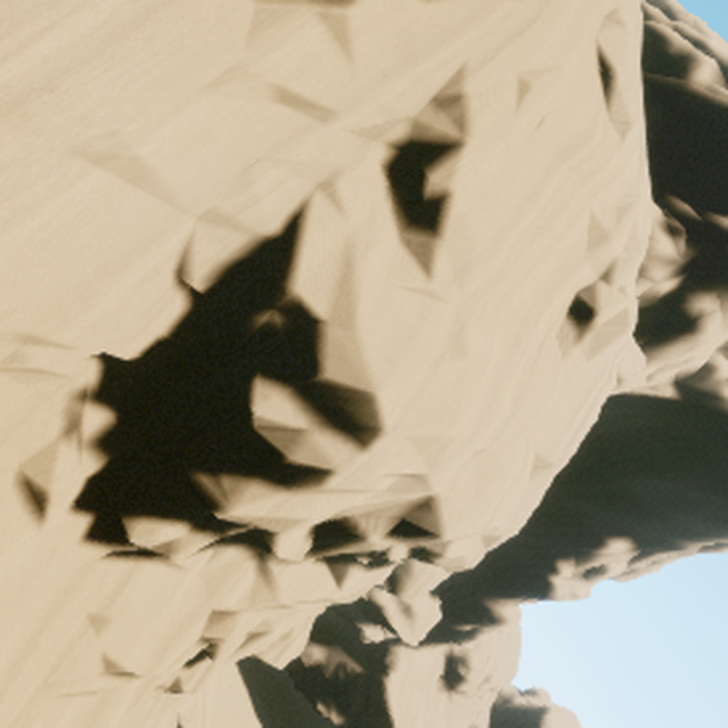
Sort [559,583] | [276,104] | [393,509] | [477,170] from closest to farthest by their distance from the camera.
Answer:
1. [276,104]
2. [477,170]
3. [393,509]
4. [559,583]

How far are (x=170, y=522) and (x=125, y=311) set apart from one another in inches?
126

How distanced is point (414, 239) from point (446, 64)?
2.39 metres

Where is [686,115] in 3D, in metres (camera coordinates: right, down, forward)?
(11.71, -9.15, 30.47)

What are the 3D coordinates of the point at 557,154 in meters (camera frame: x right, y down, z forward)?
(2.99, -3.29, 12.98)

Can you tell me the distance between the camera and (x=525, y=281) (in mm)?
13614

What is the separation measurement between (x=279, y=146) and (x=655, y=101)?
83.3 ft

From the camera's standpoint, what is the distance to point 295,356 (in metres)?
10.7

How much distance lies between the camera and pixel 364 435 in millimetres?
11254

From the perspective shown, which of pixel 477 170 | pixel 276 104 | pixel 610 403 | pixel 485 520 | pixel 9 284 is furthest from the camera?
pixel 610 403

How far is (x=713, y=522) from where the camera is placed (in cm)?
4274

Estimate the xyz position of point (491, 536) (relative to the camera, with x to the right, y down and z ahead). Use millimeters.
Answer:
(2189, 2896, 15448)

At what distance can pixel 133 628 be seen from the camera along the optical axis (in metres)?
11.9

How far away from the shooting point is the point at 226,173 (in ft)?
29.3

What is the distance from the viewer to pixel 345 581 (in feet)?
48.9

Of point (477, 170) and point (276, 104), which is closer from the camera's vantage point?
point (276, 104)

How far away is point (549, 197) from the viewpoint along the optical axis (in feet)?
43.1

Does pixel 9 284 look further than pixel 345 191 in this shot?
No

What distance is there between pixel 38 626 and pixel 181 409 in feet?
9.94

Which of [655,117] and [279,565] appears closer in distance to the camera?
[279,565]

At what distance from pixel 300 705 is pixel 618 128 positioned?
47.7 metres

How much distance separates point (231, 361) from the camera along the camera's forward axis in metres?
10.5

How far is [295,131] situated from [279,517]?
503 cm
